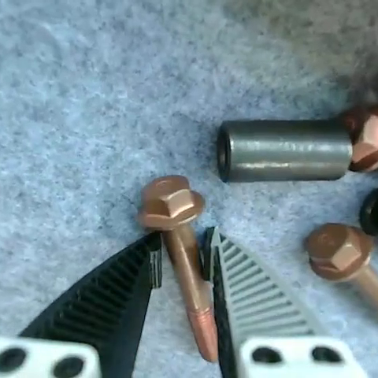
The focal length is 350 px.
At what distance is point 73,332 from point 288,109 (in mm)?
83

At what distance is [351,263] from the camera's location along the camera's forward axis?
10.9 cm

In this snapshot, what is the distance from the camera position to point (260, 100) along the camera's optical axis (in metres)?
0.10

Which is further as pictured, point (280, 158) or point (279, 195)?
point (279, 195)

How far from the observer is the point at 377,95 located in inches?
4.22

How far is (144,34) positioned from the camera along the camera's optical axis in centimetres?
9.5

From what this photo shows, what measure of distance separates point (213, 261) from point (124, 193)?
3.5 centimetres

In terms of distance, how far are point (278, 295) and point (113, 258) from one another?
1.91 inches

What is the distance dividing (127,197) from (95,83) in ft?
0.12

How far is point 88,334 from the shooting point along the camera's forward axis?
8.2cm

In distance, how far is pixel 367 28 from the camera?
0.10 meters

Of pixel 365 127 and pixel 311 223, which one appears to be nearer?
pixel 365 127

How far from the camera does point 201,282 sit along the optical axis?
12.0cm

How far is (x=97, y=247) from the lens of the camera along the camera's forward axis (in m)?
0.12

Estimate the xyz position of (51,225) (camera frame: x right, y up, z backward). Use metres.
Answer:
(-0.044, -0.012, -0.113)

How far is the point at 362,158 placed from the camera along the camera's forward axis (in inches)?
3.90

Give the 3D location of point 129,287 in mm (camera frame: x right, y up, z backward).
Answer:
(-17, -27, -99)

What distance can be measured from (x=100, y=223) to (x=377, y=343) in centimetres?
12.0

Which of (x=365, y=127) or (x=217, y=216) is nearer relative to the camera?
(x=365, y=127)

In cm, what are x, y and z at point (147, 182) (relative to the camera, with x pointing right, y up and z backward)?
(-1.3, 0.2, -11.1)

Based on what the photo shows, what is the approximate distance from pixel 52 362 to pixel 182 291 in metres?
0.06
